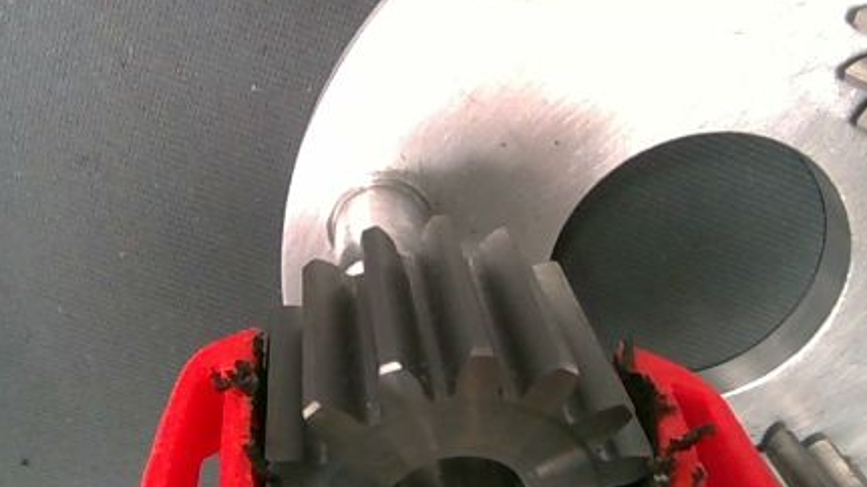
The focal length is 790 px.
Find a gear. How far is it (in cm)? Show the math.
Pixel: (453, 429)
Edges: (267, 427), (631, 416)
Size in the image = √((631 - 267)² + (427 - 416)²) = 364 px
True size ≈ 3.6 cm
Depth = focal length × true size / size in the image = 790 × 3.6 / 364 = 7.8 cm
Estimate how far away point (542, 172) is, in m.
0.124
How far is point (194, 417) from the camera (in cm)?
8.1
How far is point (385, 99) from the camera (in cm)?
11.8
